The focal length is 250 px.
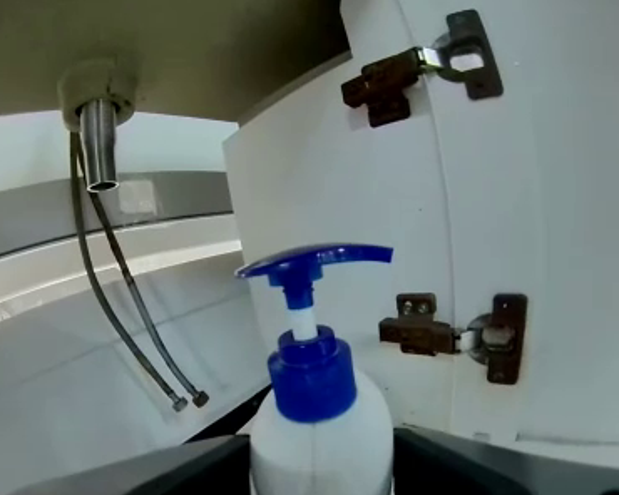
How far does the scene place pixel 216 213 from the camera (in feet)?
1.579

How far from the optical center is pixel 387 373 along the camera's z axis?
18.7 cm

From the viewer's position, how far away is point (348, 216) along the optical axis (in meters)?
0.200

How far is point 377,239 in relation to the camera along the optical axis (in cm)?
18.6

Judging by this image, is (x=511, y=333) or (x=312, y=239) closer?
(x=511, y=333)

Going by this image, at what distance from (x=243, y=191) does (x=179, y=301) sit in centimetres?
27.2

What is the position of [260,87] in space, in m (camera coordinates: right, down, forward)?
(-0.070, -0.230, 0.348)

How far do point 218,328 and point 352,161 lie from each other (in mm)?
420

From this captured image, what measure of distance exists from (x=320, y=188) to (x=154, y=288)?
0.354 m

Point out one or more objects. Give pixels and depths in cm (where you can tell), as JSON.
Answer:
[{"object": "metal pipe stub", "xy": [96, 156]}, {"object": "white pump bottle", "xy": [320, 490], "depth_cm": 5.1}]

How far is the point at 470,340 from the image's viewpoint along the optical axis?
0.133 metres

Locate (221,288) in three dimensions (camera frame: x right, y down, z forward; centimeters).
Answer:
(-18.0, 7.9, 49.9)

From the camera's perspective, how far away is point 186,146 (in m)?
0.455

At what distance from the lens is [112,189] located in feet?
1.120

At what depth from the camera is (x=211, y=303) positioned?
0.475 meters

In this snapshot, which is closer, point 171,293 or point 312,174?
point 312,174

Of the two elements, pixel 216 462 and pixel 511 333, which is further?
pixel 511 333

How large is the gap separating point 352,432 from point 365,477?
1.5 cm
